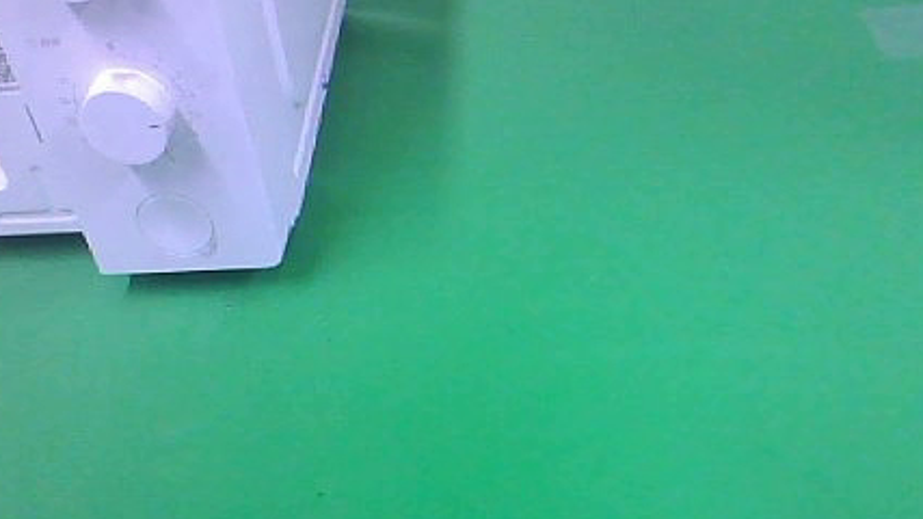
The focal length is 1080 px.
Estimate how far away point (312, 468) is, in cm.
46.3
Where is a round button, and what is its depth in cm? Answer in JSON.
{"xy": [128, 115], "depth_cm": 44.2}
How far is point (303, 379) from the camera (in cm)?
49.7
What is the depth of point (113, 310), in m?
0.539
